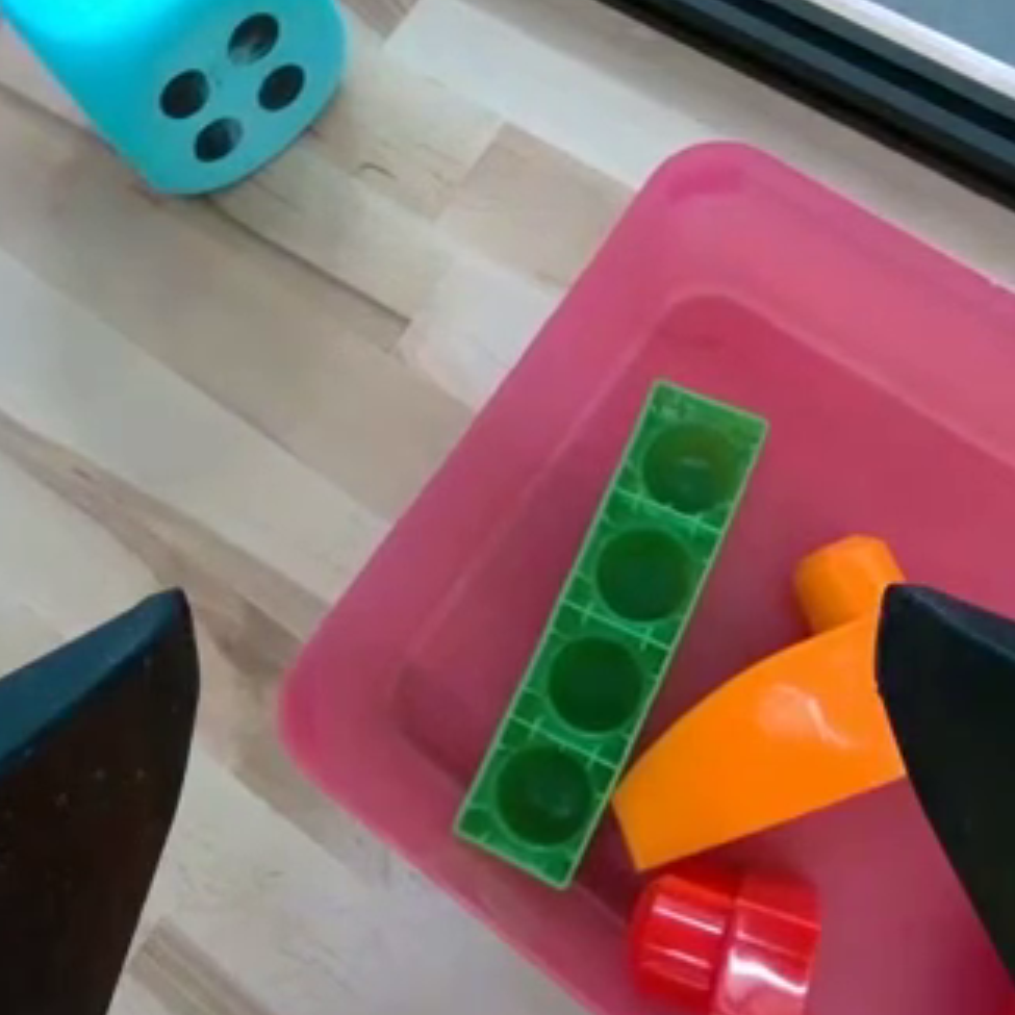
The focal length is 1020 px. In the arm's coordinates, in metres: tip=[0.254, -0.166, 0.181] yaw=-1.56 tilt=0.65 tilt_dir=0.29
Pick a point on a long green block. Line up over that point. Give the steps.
Long green block: pixel (557, 751)
Where the gripper would land: (634, 705)
Gap right in the image ~ -0.019 m
Gap up in the image ~ -0.011 m
Image right, in the arm's axes = (cos(yaw), sin(yaw)) = (cos(-1.56), sin(-1.56)) = (0.011, -1.000)
Image up, in the arm's axes = (-sin(yaw), cos(yaw)) = (1.000, 0.011)
Move = gap right * image right + gap up * image up = -0.019 * (0.011, -1.000) + (-0.011) * (1.000, 0.011) = (-0.011, 0.019) m
New position = tip + move = (0.254, -0.166) + (-0.011, 0.019) = (0.243, -0.147) m
Length of the move = sqrt((-0.011)**2 + 0.019**2) = 0.022 m
Lined up before moving (within 0.02 m)? 0.022 >= 0.02, so no
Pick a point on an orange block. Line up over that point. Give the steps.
Orange block: pixel (779, 744)
Where the gripper would land: (634, 705)
Gap right in the image ~ 0.035 m
Gap up in the image ~ -0.009 m
Image right, in the arm's axes = (cos(yaw), sin(yaw)) = (cos(-1.56), sin(-1.56)) = (0.011, -1.000)
Image up, in the arm's axes = (-sin(yaw), cos(yaw)) = (1.000, 0.011)
Move = gap right * image right + gap up * image up = 0.035 * (0.011, -1.000) + (-0.009) * (1.000, 0.011) = (-0.009, -0.035) m
New position = tip + move = (0.254, -0.166) + (-0.009, -0.035) = (0.245, -0.201) m
Length of the move = sqrt((-0.009)**2 + (-0.035)**2) = 0.036 m
Lined up before moving (within 0.02 m)? 0.036 >= 0.02, so no
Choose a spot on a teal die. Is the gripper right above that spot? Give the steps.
Teal die: pixel (170, 10)
Where the gripper would land: (634, 705)
Gap right in the image ~ -0.113 m
Gap up in the image ~ 0.182 m
Image right, in the arm's axes = (cos(yaw), sin(yaw)) = (cos(-1.56), sin(-1.56)) = (0.011, -1.000)
Image up, in the arm's axes = (-sin(yaw), cos(yaw)) = (1.000, 0.011)
Move = gap right * image right + gap up * image up = -0.113 * (0.011, -1.000) + 0.182 * (1.000, 0.011) = (0.181, 0.115) m
New position = tip + move = (0.254, -0.166) + (0.181, 0.115) = (0.435, -0.051) m
Length of the move = sqrt(0.181**2 + 0.115**2) = 0.214 m
Lined up (within 0.02 m)? 0.214 >= 0.02, so no
